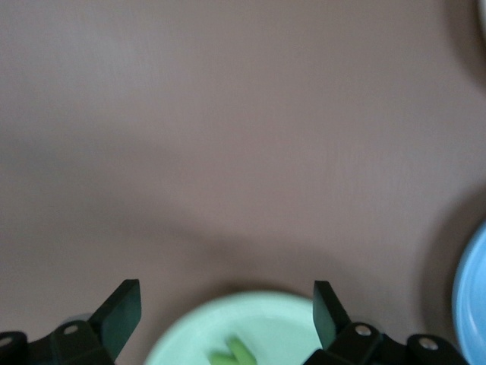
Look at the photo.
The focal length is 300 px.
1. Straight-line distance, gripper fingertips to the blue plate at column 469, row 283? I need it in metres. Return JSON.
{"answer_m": 0.197}
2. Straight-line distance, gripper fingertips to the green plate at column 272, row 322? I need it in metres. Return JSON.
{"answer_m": 0.096}
